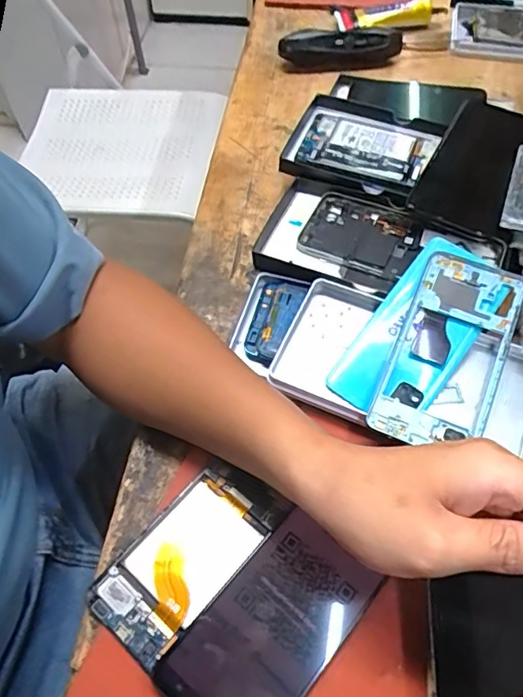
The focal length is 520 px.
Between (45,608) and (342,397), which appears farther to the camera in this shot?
(45,608)

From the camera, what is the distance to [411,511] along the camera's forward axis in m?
0.231

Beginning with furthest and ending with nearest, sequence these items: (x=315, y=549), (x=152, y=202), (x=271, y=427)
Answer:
1. (x=152, y=202)
2. (x=315, y=549)
3. (x=271, y=427)

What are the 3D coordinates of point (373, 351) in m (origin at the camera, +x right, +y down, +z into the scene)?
(0.082, 0.002, 0.385)

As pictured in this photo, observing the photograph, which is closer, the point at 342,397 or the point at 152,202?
the point at 342,397

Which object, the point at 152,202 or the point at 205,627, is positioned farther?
the point at 152,202

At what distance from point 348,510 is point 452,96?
18.51 inches

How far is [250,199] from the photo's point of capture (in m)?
0.508

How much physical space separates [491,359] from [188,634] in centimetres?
28.6

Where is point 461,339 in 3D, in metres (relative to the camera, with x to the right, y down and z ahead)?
(0.147, -0.006, 0.387)

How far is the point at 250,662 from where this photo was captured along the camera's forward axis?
289 millimetres

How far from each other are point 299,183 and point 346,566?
0.332 metres

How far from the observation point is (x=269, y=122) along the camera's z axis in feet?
1.867

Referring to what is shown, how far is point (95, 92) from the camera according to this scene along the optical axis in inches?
40.36

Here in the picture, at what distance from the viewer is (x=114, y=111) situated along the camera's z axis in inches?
40.01

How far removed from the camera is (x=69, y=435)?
47.9 cm

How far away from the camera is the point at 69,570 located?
0.472m

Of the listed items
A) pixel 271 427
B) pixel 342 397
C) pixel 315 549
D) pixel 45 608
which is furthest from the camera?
pixel 45 608

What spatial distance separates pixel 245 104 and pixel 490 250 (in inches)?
12.19

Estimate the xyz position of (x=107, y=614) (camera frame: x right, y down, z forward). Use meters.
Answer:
(-0.092, 0.159, 0.305)

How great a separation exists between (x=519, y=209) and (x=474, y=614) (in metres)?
0.309

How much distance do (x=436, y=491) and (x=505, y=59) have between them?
0.596 meters

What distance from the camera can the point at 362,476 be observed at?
0.818 feet
